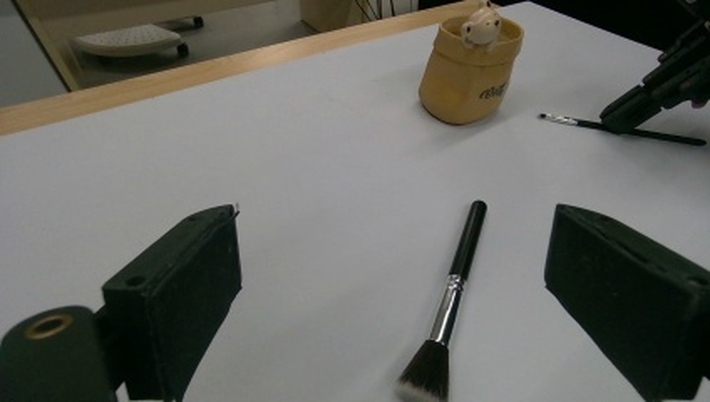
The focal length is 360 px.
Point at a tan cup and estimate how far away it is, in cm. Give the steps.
Pixel: (466, 74)
Opposite edges: (431, 56), (507, 80)
Span in the image = sqrt((507 - 431)**2 + (80 - 56)**2) = 80 px
True span ~ 7.2 cm
Distance = focal length * true span / span in the image = 360 * 7.2 / 80 = 32.4 cm
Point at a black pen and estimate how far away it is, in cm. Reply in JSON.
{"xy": [560, 119], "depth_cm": 35.9}
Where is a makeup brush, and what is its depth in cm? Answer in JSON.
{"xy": [422, 382], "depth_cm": 17.1}
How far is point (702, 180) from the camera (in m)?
0.304
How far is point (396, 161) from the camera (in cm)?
30.8
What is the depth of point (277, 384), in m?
0.182
